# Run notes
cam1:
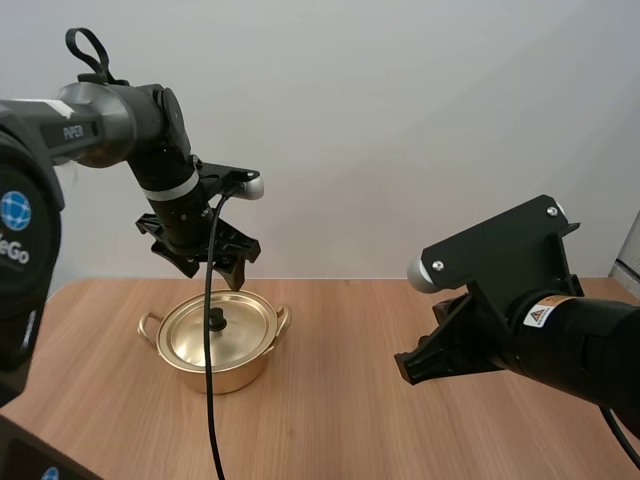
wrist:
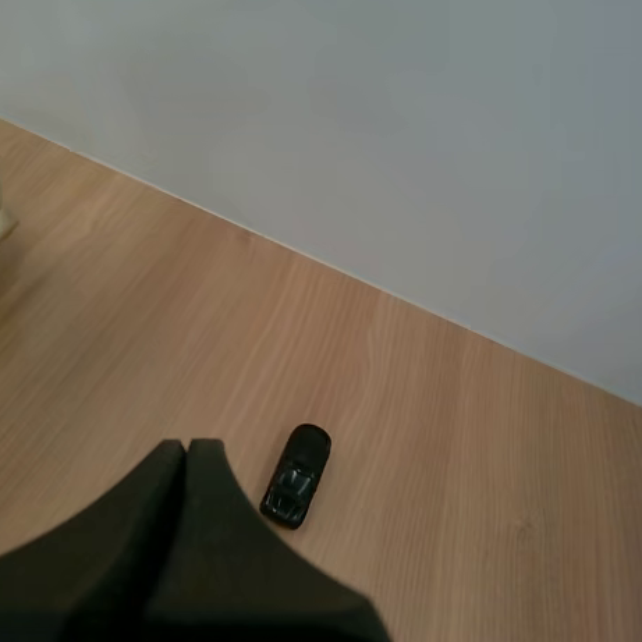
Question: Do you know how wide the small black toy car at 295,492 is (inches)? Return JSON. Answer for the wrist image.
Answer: {"answer_in": 1.1}

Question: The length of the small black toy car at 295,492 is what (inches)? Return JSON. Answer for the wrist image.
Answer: {"answer_in": 2.6}

